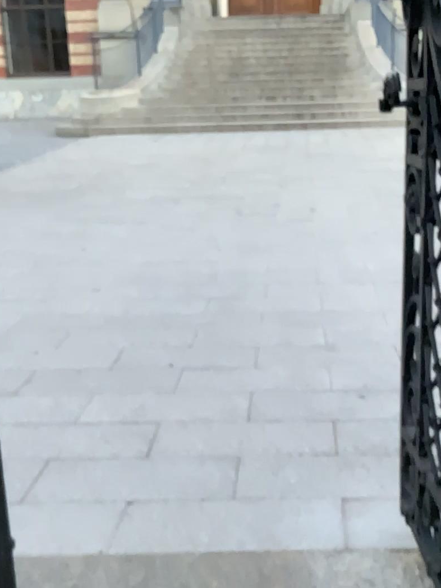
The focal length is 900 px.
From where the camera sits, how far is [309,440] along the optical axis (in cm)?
285

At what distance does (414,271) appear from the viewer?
1.98 m

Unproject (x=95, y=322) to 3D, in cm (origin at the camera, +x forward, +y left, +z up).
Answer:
(431, 59, -14)

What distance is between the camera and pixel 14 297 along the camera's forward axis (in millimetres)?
4820

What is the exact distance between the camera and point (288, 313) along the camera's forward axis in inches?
170

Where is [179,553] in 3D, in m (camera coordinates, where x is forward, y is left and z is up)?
(2.17, 0.10, -0.63)

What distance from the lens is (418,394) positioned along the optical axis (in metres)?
2.00

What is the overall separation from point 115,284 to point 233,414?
6.72 feet

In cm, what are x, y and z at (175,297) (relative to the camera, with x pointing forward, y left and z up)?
(470, 23, -2)

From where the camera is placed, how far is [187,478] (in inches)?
103

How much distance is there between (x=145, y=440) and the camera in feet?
9.52

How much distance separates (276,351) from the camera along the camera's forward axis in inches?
149

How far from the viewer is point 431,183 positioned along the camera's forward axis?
5.97 ft
